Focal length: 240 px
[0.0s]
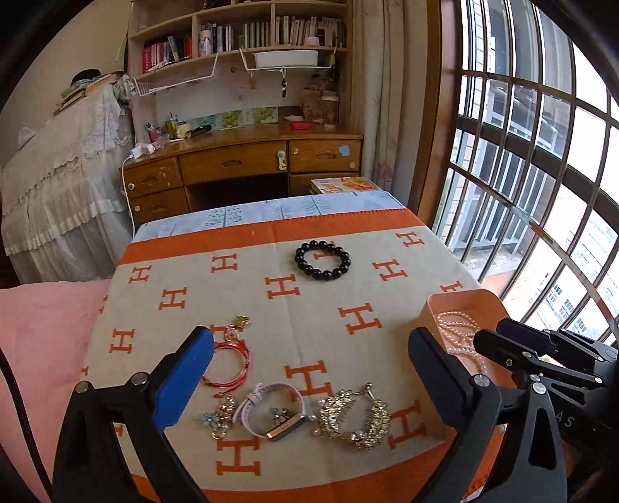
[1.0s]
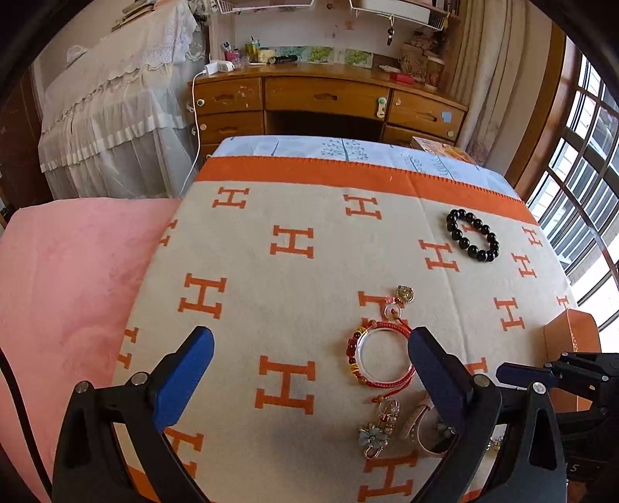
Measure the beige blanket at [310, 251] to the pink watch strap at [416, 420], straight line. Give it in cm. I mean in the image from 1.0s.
19.2

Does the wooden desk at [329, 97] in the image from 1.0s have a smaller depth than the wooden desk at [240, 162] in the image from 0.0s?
Yes.

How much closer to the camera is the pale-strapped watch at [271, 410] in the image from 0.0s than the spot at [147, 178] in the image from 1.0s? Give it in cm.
77.7

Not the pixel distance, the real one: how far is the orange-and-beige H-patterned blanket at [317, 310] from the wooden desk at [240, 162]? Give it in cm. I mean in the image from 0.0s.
86.4

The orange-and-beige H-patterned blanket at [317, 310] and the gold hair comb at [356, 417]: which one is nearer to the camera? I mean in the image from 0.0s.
gold hair comb

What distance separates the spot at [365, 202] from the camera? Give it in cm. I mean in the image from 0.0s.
55.5

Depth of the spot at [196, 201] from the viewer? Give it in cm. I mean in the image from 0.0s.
105.5

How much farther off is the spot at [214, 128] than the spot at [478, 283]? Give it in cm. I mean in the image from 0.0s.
90.9

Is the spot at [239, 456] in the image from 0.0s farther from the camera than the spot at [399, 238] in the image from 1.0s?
No.

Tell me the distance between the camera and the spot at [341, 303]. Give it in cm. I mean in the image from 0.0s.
32.1

